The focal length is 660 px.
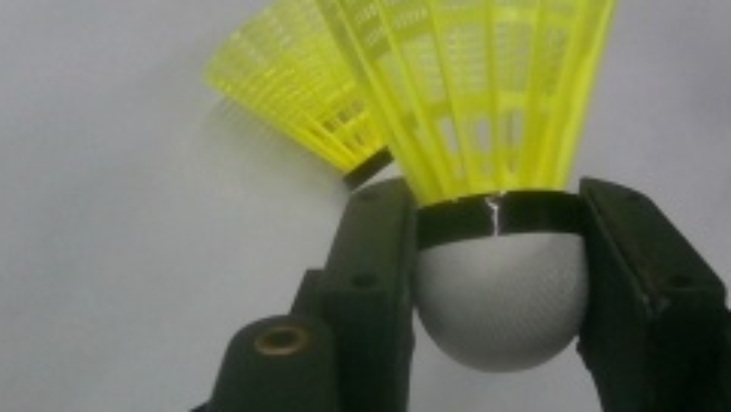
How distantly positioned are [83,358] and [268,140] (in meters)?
0.097

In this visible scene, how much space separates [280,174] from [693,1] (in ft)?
0.840

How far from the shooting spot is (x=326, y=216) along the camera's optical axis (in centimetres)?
24.3

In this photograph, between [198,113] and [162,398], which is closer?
[162,398]

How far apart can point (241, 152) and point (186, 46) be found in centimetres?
5.2

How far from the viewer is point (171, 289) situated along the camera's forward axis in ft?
0.721

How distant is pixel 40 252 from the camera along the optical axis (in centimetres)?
21.7

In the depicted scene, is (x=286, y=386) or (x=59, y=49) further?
(x=59, y=49)

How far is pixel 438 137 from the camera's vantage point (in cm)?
8.3

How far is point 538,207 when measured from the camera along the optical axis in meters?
0.082

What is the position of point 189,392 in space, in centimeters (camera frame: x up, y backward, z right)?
(-5.7, -20.7, -5.3)

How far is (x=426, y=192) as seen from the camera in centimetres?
8.9

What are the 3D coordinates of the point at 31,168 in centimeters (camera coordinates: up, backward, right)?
(1.3, -22.9, -11.0)

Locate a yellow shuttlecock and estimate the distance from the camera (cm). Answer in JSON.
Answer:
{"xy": [471, 25], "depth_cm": 7.7}

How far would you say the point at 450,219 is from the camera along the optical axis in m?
0.084

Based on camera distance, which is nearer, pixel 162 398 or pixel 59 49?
pixel 162 398

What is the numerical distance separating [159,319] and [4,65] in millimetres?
110

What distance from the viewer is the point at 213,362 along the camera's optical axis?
0.697 feet
